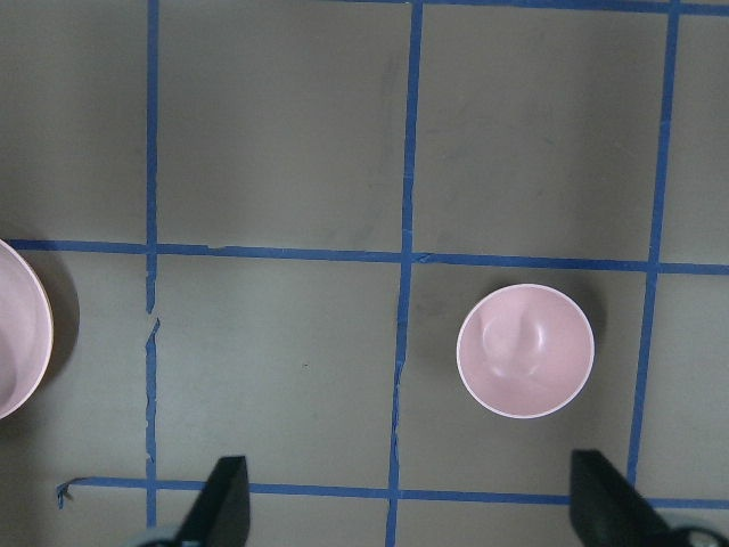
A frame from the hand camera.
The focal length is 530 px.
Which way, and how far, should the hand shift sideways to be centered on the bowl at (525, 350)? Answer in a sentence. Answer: The horizontal offset in the image from the tool tip to the bowl at (525, 350) is 13.9 cm right.
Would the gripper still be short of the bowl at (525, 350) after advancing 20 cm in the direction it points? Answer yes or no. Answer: yes
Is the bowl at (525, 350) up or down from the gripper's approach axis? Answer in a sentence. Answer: In the gripper's own frame, the vertical direction toward the bowl at (525, 350) is down.
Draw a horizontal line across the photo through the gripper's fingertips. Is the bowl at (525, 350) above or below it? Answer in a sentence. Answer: In the photo, the bowl at (525, 350) is above the gripper's fingertips.
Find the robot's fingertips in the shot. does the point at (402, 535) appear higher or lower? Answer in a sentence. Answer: The point at (402, 535) is lower in the shot.
